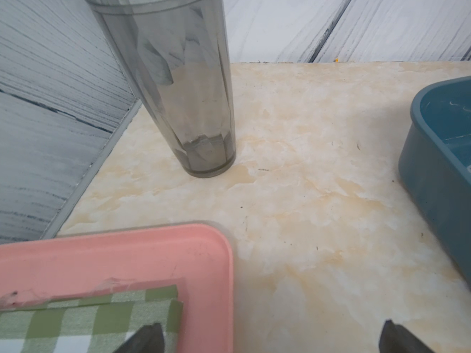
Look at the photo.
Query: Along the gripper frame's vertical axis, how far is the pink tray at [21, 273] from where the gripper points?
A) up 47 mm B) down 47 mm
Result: B
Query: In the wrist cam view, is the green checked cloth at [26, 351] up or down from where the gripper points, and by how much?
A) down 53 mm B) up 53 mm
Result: A
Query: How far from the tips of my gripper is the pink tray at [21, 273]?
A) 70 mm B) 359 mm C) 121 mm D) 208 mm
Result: D
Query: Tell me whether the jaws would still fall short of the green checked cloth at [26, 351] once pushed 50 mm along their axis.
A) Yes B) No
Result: B
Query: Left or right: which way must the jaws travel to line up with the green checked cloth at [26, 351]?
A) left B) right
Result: A
